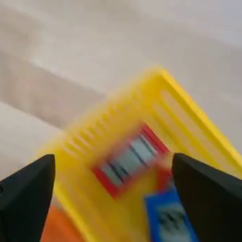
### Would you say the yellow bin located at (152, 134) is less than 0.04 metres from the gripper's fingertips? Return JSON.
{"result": false}

